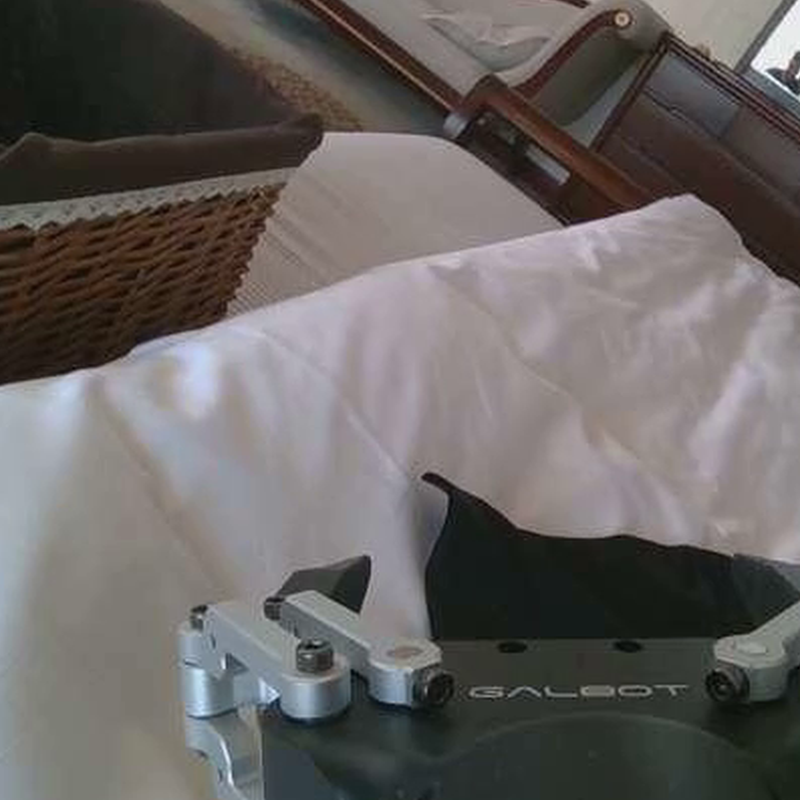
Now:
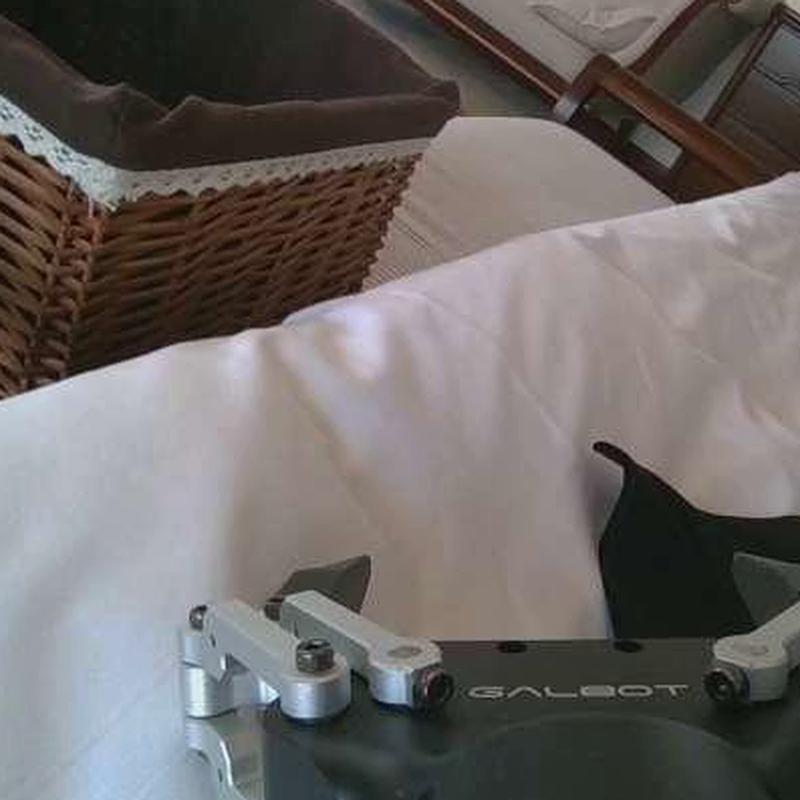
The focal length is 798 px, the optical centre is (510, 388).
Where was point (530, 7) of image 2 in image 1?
[426, 19]
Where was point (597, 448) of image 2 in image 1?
[426, 478]
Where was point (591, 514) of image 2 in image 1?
[418, 542]
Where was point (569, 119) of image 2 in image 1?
[458, 136]
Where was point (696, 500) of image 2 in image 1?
[524, 524]
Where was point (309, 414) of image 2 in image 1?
[132, 454]
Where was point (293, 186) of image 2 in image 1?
[145, 217]
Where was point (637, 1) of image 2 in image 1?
[532, 20]
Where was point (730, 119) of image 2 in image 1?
[619, 139]
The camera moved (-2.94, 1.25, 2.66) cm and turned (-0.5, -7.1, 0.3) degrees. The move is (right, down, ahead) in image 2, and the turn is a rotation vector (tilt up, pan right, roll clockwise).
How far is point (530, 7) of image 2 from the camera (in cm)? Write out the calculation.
Match in image 1: (426, 19)
Lens distortion: small
Without the rotation = (426, 19) rotated by (0.5, 7.1, -0.3) degrees = (523, 13)
Shift in x = 523 − 530 = -7 px, too small to triangulate
Estimated depth ≈ 289.4 cm
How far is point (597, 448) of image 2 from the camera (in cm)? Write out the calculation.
Match in image 1: (426, 478)
Lens distortion: small
Without the rotation = (426, 478) rotated by (0.5, 7.1, -0.3) degrees = (526, 471)
Shift in x = 526 − 597 = -71 px
Pixels from centre = 526 − 510 = 16 px
Depth = (focal length × move right − pixels from centre × move ahead) ÷ shift = (798 × (-2.94) − 16 × 2.66) ÷ (-71) = (-2346.12 − 42.56) ÷ (-71) = -2388.68 ÷ (-71) = 33.6 cm
